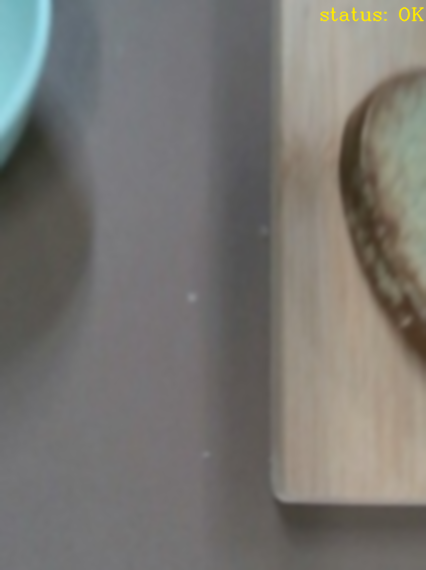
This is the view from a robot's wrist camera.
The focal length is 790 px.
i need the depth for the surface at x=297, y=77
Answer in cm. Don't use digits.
twenty-five centimetres

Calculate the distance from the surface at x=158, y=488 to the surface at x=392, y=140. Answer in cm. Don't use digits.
twelve centimetres

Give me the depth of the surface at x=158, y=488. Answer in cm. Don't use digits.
twenty-two centimetres

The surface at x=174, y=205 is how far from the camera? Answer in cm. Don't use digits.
twenty-four centimetres

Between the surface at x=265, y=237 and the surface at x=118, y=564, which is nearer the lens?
the surface at x=118, y=564

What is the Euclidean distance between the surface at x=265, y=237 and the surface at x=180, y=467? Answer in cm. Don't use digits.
eight centimetres

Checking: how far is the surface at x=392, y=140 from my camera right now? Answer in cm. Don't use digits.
twenty-three centimetres

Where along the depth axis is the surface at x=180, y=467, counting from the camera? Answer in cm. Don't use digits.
twenty-two centimetres

